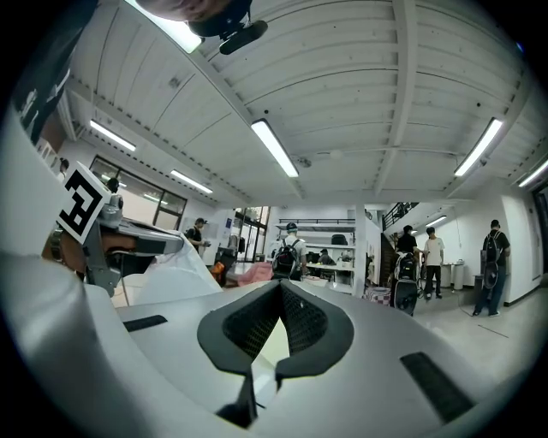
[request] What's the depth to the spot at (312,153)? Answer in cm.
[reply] 200.3 cm
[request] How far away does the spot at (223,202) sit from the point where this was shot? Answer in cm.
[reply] 499.4 cm
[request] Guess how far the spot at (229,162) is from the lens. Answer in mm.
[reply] 2560 mm
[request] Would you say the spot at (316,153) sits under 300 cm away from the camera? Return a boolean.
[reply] True
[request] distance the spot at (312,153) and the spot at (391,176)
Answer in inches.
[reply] 69.9 in
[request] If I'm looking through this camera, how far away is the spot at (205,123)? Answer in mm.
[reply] 1591 mm
